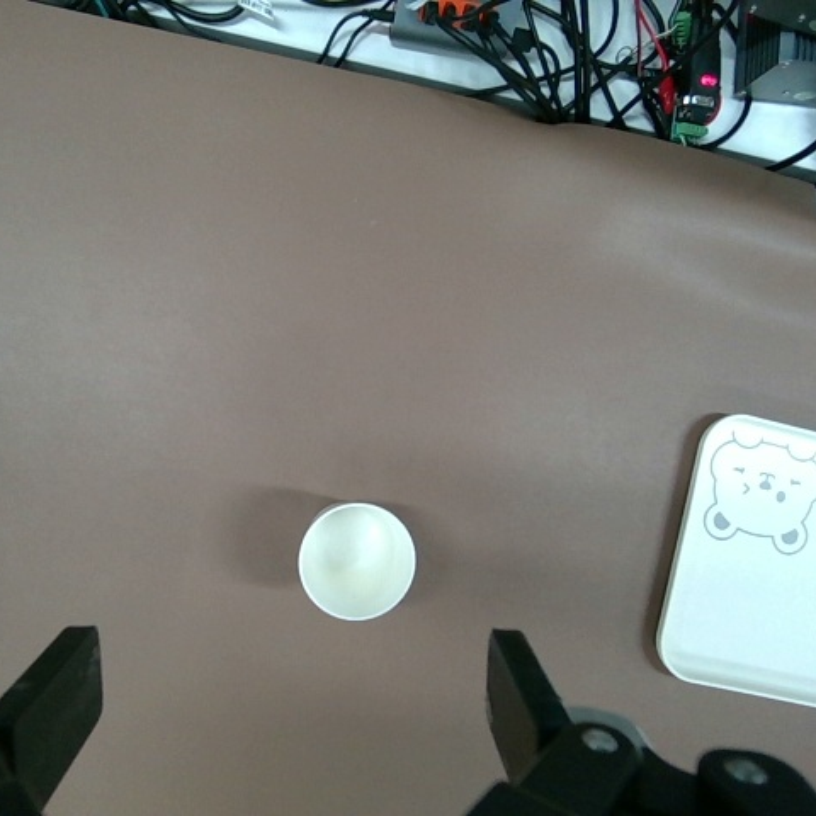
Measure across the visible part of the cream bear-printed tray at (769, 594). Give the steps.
True span ≈ 22.1 cm
Opposite edges: (761, 694), (814, 432)
Apparent span = √((814 − 761)² + (694 − 432)²) = 267 px
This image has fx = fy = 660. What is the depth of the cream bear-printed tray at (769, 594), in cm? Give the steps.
Distance = focal length × true span ÷ apparent span = 660 × 22.1 ÷ 267 = 54.6 cm
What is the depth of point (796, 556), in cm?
54.5
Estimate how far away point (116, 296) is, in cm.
50.0
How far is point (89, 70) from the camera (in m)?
0.50
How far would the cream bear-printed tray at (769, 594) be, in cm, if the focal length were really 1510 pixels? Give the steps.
Distance = focal length × true span ÷ apparent span = 1510 × 22.1 ÷ 267 = 125.0 cm
